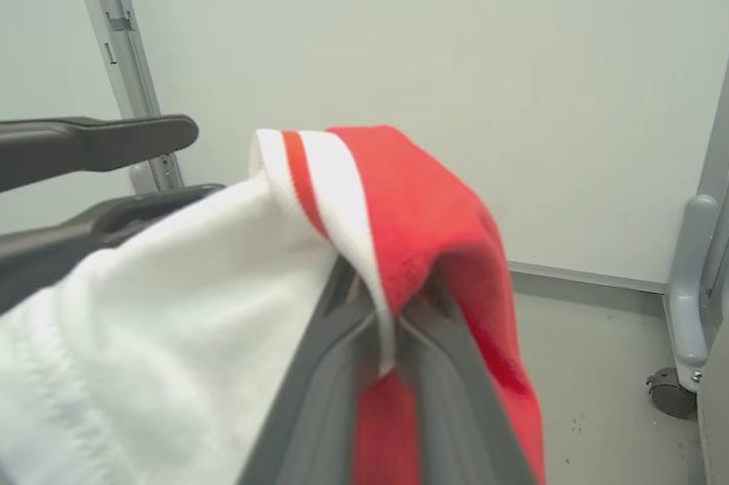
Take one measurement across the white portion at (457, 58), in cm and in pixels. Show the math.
True size ~ 92.0 cm
Edges: (150, 58), (726, 58)
Size in pixels = 726 - 150 = 576 px
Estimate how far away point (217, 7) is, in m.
0.838
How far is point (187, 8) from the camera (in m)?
0.859
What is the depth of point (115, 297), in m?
0.104
